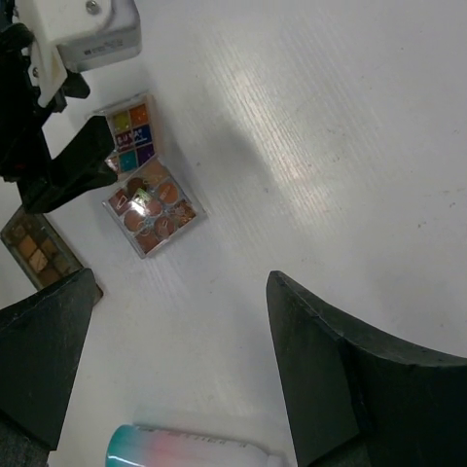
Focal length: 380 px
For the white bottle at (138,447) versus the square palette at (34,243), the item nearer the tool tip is the white bottle.
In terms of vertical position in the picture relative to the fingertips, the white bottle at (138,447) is further down.
